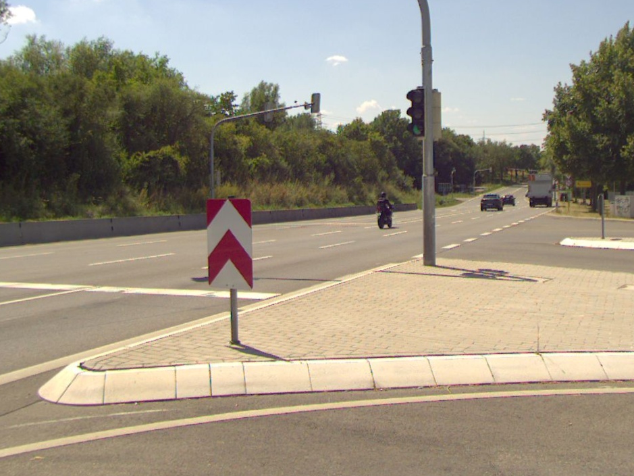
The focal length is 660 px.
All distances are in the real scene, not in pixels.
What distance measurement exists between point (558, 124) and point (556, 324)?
3842cm

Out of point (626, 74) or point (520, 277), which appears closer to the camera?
point (520, 277)

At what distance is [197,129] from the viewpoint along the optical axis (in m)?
39.3

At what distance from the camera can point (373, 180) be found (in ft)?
243

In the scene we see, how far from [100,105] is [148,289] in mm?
25356

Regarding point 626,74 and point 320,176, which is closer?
point 626,74

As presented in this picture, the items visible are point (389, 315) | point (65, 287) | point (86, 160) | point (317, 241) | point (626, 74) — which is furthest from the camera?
point (626, 74)

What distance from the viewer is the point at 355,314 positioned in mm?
7262

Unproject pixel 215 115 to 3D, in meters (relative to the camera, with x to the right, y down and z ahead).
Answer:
(-6.99, -8.05, 45.29)

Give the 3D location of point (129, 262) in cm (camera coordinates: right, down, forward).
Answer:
(-408, 51, 1463)

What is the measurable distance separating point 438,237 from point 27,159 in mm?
18568

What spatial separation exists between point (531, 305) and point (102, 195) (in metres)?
27.0

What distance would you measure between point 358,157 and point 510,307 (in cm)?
6299

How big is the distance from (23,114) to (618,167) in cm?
3291

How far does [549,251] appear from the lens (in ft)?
51.1

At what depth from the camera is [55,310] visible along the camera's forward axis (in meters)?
8.49

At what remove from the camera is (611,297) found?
8.56m

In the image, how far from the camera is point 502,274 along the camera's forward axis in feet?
34.1

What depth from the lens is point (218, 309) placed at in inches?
330

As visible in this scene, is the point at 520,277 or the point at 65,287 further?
the point at 65,287

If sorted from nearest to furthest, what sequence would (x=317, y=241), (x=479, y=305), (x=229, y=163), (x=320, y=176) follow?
(x=479, y=305) < (x=317, y=241) < (x=229, y=163) < (x=320, y=176)

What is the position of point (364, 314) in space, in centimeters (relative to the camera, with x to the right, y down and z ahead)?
(51, 78, 719)

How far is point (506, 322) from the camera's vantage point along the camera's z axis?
6923mm
